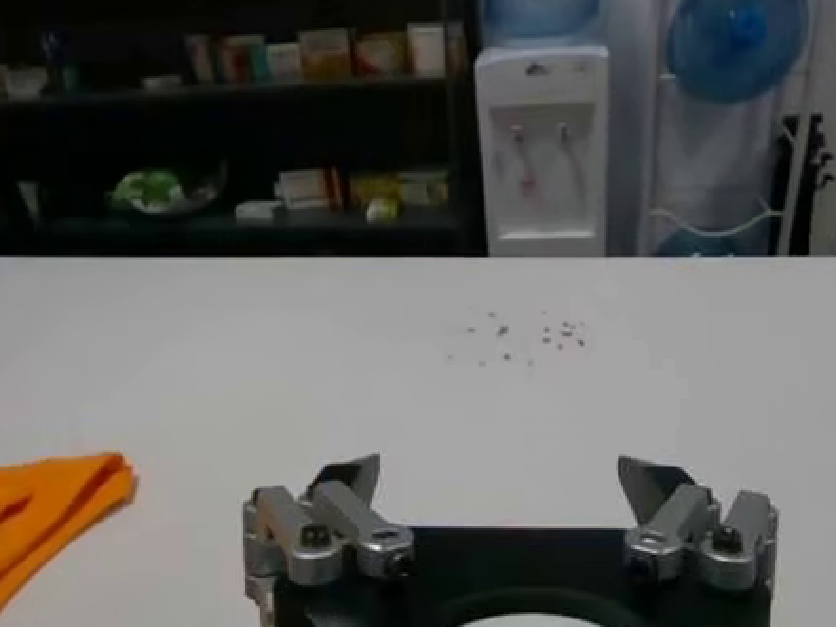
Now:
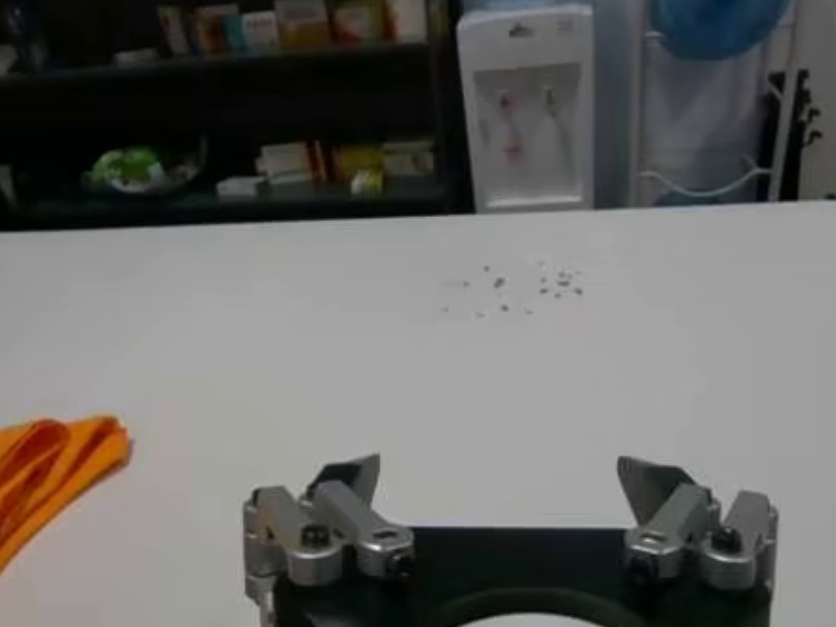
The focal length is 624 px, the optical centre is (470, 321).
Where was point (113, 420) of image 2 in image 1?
[119, 458]
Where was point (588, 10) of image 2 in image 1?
[603, 52]
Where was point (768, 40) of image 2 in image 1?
[782, 86]
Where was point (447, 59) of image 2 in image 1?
[464, 95]
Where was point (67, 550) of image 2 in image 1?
[68, 587]
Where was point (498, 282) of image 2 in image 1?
[502, 329]
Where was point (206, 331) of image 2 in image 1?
[215, 367]
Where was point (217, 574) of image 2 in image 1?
[213, 620]
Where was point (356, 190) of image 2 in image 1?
[371, 218]
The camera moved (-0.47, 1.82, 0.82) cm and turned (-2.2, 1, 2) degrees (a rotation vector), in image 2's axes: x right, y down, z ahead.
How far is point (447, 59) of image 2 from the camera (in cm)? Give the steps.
In image 1: (464, 95)
Lens distortion: small
Without the rotation = (464, 95) rotated by (2.2, -1, -2) degrees = (445, 68)
Shift in y = 68 − 59 = 9 px, too small to triangulate
Depth ≈ 156.1 cm
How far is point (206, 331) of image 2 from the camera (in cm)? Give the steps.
In image 1: (215, 367)
Lens distortion: small
Without the rotation = (215, 367) rotated by (2.2, -1, -2) degrees = (204, 352)
Shift in y = 352 − 331 = 21 px
Pixels from centre = 352 − 321 = 31 px
Depth = (focal length × move down − pixels from centre × move ahead) ÷ shift = (624 × 1.82 − 31 × 0.82) ÷ 21 = (1135.68 − 25.42) ÷ 21 = 1110.26 ÷ 21 = 52.9 cm
